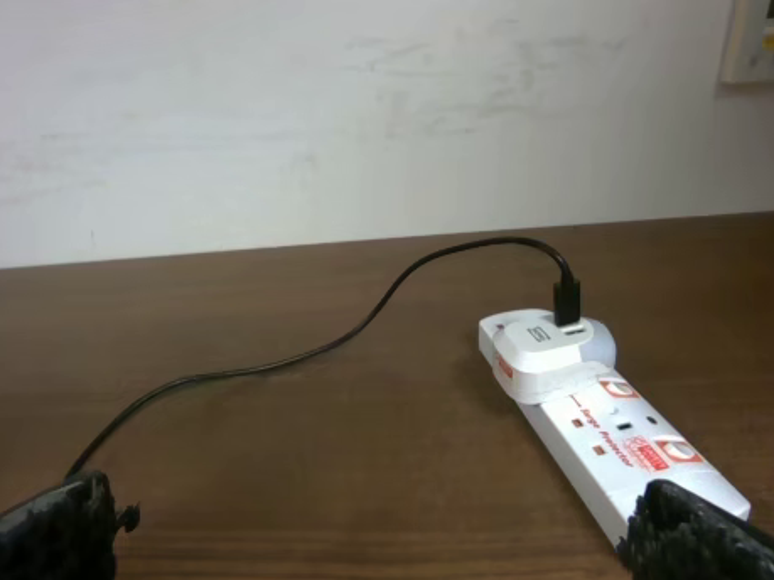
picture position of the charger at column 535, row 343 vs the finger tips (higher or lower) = higher
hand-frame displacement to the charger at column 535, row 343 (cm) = right: 9.1 / down: 8.6 / forward: 21.4
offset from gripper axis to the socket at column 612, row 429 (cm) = right: 12.8 / down: 11.8
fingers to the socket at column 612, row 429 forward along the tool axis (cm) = 17.5
